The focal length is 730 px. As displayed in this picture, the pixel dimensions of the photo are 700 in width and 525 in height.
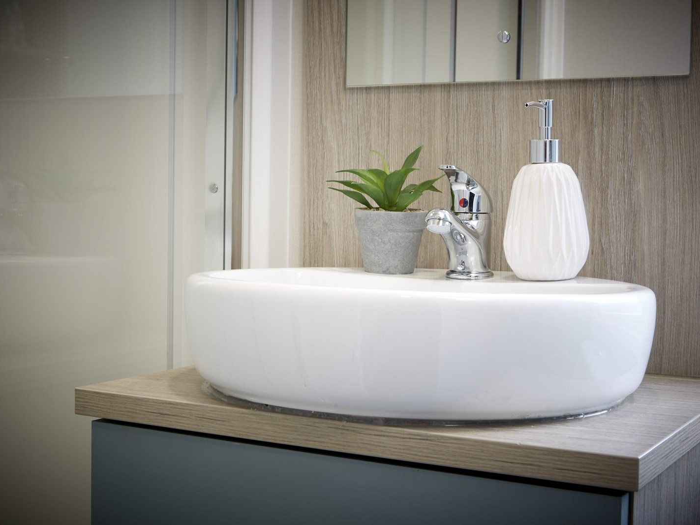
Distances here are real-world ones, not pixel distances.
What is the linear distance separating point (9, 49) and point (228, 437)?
521mm

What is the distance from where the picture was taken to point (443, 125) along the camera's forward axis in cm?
108

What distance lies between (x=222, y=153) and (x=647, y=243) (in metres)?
0.65

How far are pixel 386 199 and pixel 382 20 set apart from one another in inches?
11.5

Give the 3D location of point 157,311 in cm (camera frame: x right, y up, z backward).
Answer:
(-29, -7, -109)

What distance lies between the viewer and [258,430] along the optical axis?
2.29 ft

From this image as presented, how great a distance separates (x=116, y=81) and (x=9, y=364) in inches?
15.7

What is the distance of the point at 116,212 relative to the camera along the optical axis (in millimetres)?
1007

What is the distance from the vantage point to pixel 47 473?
37.3 inches

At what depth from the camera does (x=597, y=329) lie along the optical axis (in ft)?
2.08

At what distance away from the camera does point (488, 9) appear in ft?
3.40

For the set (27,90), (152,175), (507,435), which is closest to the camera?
(507,435)

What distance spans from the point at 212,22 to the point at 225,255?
1.22ft

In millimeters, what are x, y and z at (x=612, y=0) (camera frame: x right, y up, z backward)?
(348, 348, -972)

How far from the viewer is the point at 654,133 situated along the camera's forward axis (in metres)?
0.96

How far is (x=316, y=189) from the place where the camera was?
1.16 metres

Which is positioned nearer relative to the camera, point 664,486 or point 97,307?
point 664,486

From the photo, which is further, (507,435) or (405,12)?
(405,12)

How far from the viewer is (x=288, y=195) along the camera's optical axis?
1167 mm

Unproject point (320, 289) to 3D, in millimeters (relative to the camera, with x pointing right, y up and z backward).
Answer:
(-26, -23, -636)

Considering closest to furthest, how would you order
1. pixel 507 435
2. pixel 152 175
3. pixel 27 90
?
pixel 507 435 < pixel 27 90 < pixel 152 175

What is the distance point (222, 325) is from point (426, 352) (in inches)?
7.9

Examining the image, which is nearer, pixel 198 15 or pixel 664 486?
pixel 664 486
